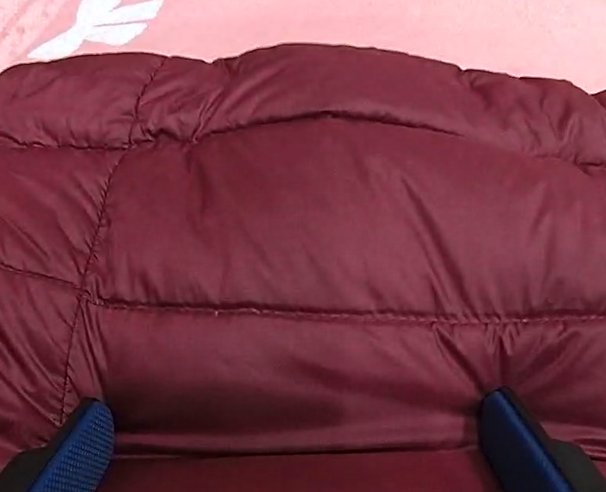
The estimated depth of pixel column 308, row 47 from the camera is 0.17 metres.
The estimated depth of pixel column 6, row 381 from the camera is 0.11 metres.
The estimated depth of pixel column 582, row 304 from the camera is 0.11 metres.
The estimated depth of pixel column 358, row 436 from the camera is 0.11 metres.
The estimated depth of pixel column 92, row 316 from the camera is 0.11 metres.
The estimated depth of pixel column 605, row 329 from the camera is 0.11 metres.
